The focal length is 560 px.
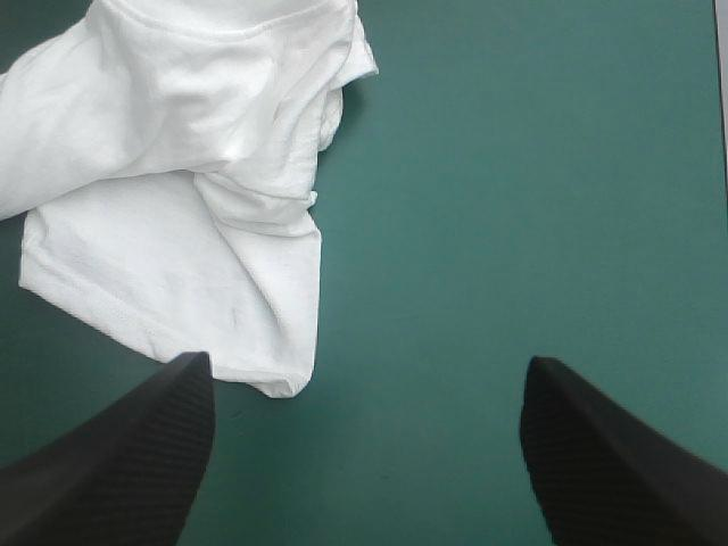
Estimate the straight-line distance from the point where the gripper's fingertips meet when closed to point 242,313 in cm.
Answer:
19.5

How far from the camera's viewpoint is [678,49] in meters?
0.401

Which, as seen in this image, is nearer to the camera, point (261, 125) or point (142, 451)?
point (142, 451)

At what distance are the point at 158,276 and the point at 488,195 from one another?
0.660 ft

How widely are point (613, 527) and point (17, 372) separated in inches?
11.58

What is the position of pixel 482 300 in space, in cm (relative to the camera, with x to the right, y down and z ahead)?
(7.3, 3.3, 33.9)

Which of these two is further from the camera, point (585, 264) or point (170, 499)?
point (585, 264)

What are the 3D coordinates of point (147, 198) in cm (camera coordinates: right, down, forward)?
(-11.9, -2.7, 31.2)

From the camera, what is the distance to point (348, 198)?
339 mm

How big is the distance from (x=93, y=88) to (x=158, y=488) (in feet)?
0.931

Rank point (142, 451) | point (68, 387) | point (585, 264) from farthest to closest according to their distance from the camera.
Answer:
point (585, 264) > point (68, 387) > point (142, 451)

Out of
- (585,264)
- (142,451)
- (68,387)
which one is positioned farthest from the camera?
(585,264)

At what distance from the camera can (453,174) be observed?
1.160 feet

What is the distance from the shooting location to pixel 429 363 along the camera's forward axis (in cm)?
32.6

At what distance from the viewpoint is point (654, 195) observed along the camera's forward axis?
1.223 feet

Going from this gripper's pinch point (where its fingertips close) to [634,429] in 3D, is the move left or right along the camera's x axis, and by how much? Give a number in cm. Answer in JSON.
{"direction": "right", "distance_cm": 4.2}

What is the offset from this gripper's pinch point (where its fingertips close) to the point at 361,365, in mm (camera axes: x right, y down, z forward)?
(-2, 36, 197)

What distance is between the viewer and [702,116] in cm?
39.3

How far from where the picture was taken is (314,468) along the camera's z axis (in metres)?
0.304

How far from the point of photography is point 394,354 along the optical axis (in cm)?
32.4

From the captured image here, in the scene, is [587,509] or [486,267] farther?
[486,267]

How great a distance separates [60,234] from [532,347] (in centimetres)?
27.3

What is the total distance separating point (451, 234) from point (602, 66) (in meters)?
0.165

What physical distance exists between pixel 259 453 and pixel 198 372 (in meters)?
0.211

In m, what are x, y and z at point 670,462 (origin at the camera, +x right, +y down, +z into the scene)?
(0.044, 0.031, 0.080)

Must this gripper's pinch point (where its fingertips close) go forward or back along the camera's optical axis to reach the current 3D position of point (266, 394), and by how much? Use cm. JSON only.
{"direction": "forward", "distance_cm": 18.5}

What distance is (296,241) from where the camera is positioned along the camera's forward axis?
323mm
